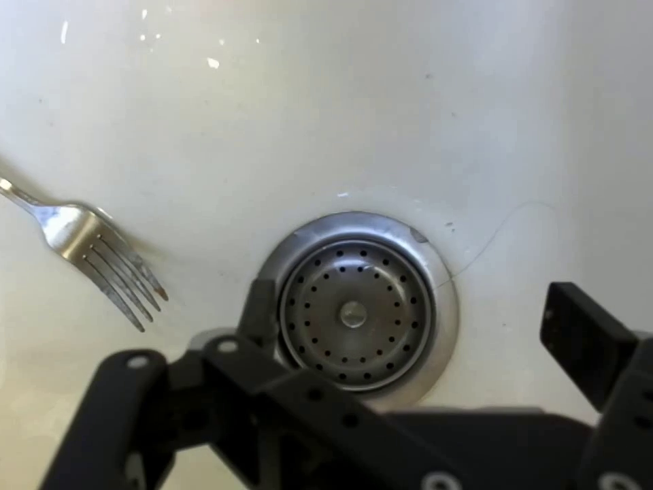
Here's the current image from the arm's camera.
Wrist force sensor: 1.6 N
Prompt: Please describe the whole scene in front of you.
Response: I'm looking down into a pale sink with a round metal drain and a perforated strainer in it. A metal fork lies to the left, and a thin hair-like strand trails to the right of the drain. Parts of my black gripper fill the bottom of the view.

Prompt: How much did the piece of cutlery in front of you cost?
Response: I can't tell its price from a photo.

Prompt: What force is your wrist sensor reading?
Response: My wrist force sensor is reading 1.6 N.

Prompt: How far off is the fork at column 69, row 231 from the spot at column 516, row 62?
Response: About 237 mm, straight-line.

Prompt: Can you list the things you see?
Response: I see a metal fork, a sink with a drain and strainer, a thin hair-like strand, and parts of my black gripper.

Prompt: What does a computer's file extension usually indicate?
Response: A file extension usually indicates the file's format, which helps the computer choose a program to open it.

